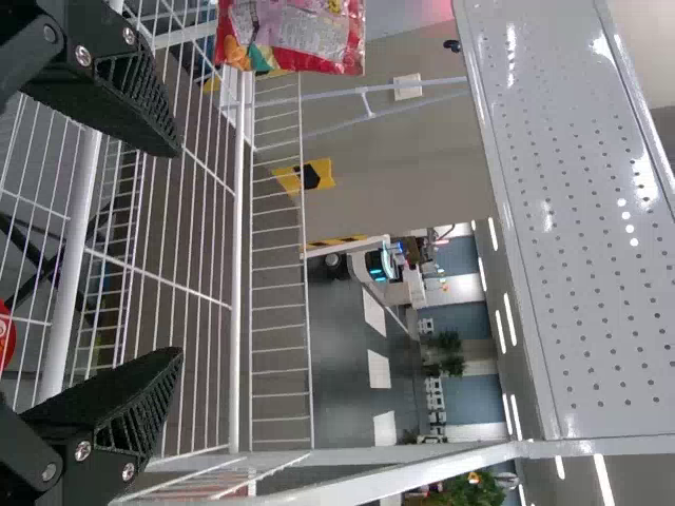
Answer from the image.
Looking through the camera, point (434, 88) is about 1779 mm away.
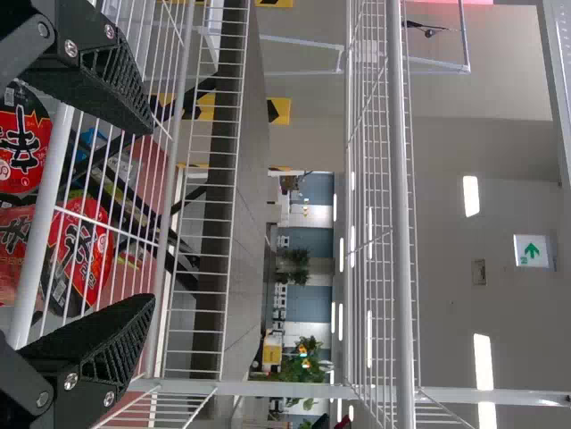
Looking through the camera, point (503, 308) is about 2322 mm away.
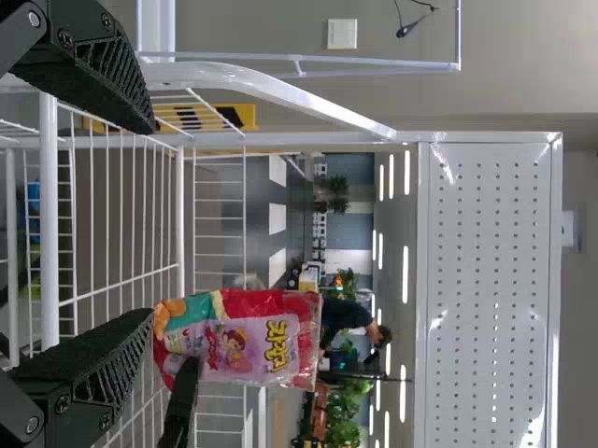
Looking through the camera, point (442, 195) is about 502 mm away.
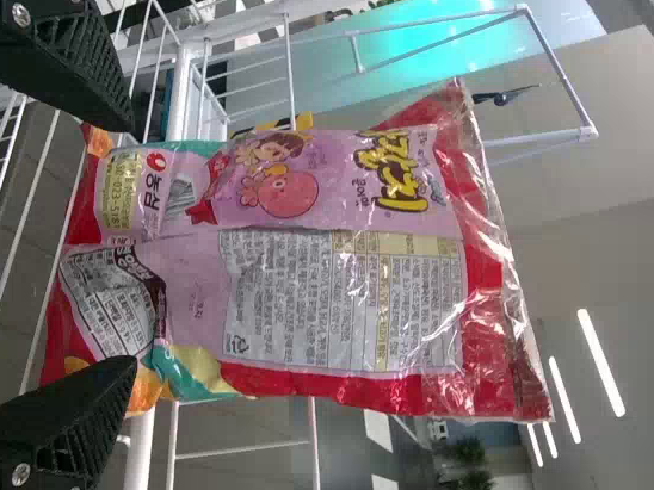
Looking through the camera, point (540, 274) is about 1590 mm away.
